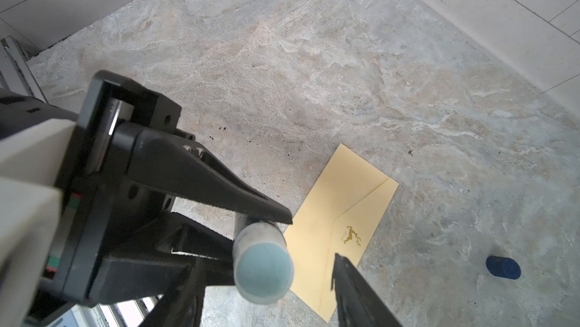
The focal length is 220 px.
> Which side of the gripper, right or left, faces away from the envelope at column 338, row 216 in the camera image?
left
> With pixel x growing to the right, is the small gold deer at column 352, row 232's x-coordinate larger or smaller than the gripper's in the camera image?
larger
